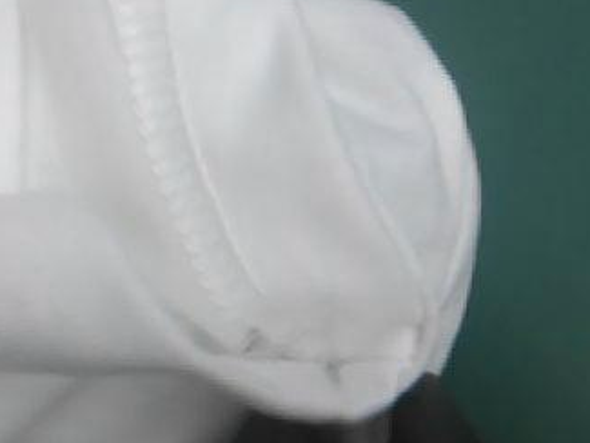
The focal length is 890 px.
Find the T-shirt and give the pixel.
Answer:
(160, 227)

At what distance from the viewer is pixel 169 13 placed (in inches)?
5.24

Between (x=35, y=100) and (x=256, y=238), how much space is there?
0.136 ft

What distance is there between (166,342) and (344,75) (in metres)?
0.05

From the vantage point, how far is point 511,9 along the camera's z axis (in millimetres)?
137

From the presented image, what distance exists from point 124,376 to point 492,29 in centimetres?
7.6

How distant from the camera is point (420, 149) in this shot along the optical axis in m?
0.13

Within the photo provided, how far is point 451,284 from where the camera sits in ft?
0.42

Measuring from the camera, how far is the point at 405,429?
10.2 cm

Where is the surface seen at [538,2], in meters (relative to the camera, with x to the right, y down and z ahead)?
(0.038, -0.034, 0.137)

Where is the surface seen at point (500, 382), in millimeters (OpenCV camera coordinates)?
(30, 23, 130)

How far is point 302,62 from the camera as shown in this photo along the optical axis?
0.430 ft

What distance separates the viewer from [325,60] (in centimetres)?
13.3

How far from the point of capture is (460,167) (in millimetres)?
132

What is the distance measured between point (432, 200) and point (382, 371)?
0.03 m
